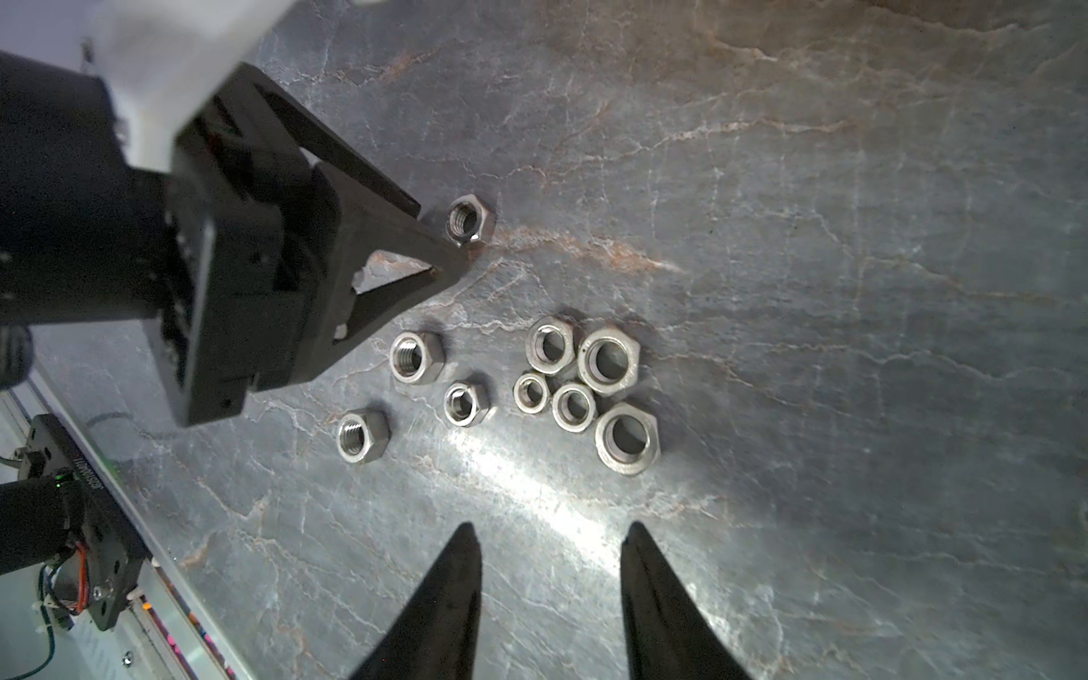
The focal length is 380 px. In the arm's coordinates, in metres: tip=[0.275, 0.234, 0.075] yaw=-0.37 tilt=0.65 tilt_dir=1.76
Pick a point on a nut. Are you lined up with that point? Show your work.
Nut: pixel (629, 445)
Spot straight below the gripper: (606, 479)
Offset right in the picture ~ 0.010 m
Offset up in the picture ~ 0.013 m
Picture right, in the arm's axes = (cos(yaw), sin(yaw)) = (cos(-0.37), sin(-0.37)) = (0.932, -0.362)
Picture up, in the arm's axes = (-sin(yaw), cos(yaw)) = (0.362, 0.932)
Move = offset right * picture right + offset up * picture up = 0.010 * (0.932, -0.362) + 0.013 * (0.362, 0.932) = (0.014, 0.008) m
Target = tip + move = (0.275, 0.234) + (0.014, 0.008) = (0.289, 0.242) m
Length of the move = sqrt(0.014**2 + 0.008**2) = 0.016 m
Lined up (within 0.02 m)? 0.016 < 0.02, so yes
